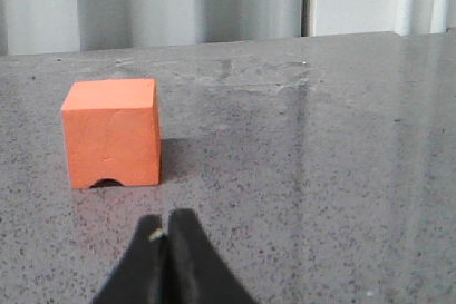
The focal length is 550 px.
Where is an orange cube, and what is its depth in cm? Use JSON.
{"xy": [109, 116], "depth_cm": 36.3}
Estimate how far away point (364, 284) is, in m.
0.278
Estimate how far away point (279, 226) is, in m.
0.328
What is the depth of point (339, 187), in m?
0.368
